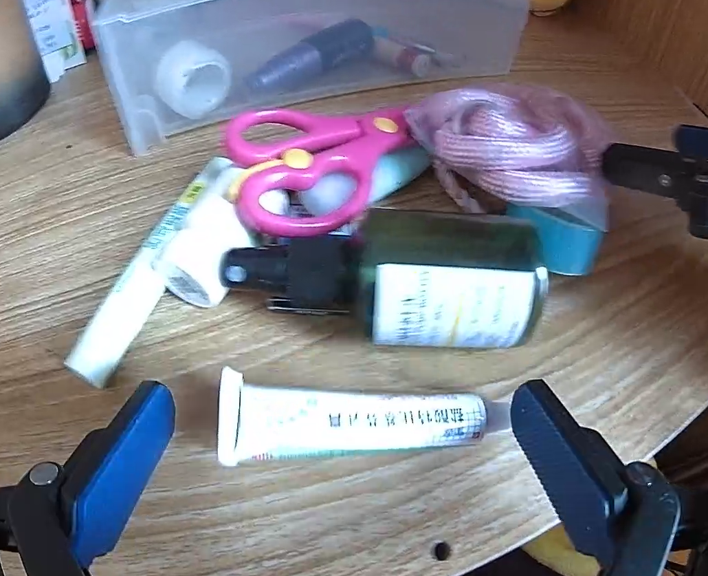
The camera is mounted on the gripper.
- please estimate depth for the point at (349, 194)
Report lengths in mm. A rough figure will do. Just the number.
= 147
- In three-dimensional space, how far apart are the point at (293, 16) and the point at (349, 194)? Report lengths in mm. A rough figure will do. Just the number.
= 105
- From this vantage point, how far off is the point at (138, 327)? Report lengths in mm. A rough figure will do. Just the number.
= 132
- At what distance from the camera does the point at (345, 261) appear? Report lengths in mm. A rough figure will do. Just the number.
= 120
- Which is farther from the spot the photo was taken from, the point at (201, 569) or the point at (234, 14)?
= point at (234, 14)
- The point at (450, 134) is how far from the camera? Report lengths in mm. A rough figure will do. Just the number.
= 142
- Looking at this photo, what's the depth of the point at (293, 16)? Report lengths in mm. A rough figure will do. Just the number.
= 173
